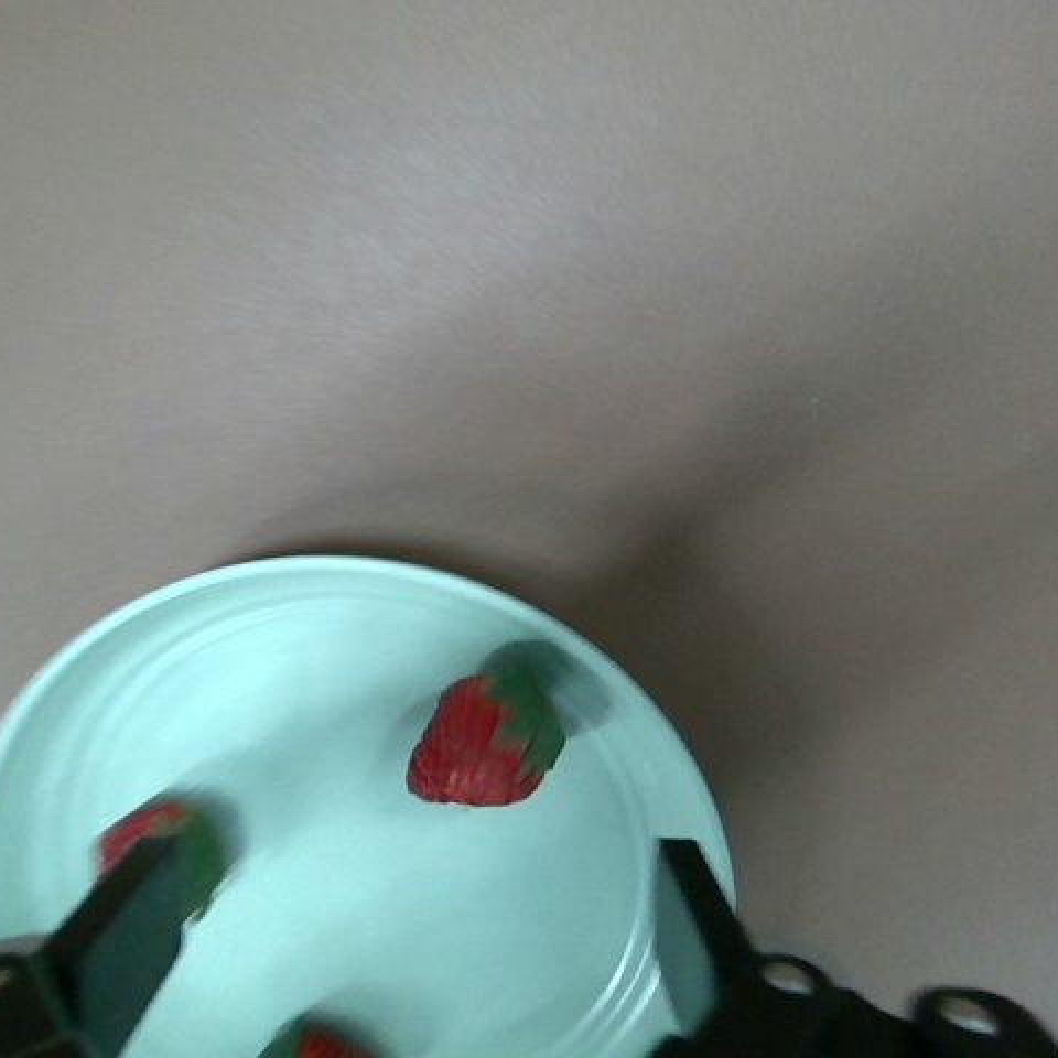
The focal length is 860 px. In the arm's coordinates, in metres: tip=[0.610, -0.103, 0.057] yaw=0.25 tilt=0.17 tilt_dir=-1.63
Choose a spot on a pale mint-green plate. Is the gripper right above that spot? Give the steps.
Pale mint-green plate: at (49, 730)
Going straight down, the gripper lands at: (438, 765)
Gap right in the picture ≈ -0.101 m
Gap up in the picture ≈ 0.001 m
Picture right, in the arm's axes = (cos(yaw), sin(yaw)) = (cos(0.25), sin(0.25)) = (0.969, 0.247)
Picture up, in the arm's axes = (-sin(yaw), cos(yaw)) = (-0.247, 0.969)
Move = gap right × picture right + gap up × picture up = -0.101 × (0.969, 0.247) + 0.001 × (-0.247, 0.969) = (-0.098, -0.024) m
Target = tip + move = (0.610, -0.103) + (-0.098, -0.024) = (0.512, -0.127) m
Distance to move = √((-0.098)² + (-0.024)²) = 0.101 m
Lined up (within 0.02 m)? 0.101 ≥ 0.02, so no
